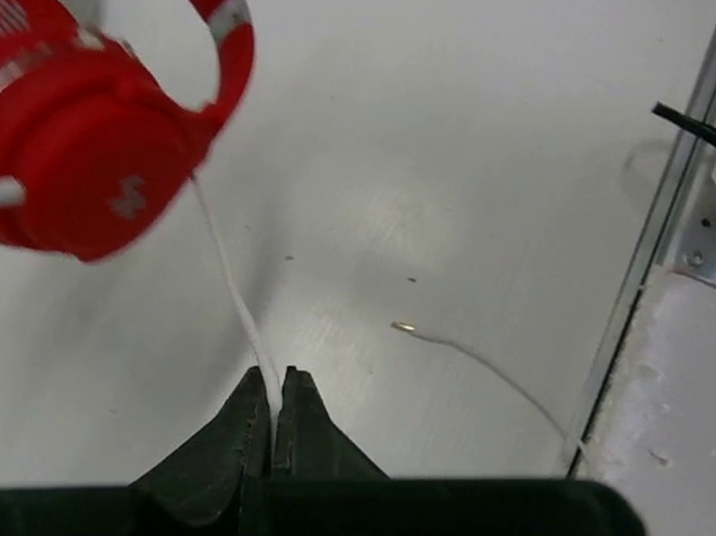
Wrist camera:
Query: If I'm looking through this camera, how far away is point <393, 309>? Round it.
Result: Around 41 centimeters.
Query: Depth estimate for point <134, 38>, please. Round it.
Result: Around 48 centimeters.
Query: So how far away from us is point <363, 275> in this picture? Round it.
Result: Around 42 centimeters.
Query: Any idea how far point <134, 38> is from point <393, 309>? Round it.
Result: Around 30 centimeters.
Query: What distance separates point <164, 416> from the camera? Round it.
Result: Around 38 centimeters.
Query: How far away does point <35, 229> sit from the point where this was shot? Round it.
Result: Around 20 centimeters.
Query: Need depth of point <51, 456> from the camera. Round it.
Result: Around 37 centimeters.
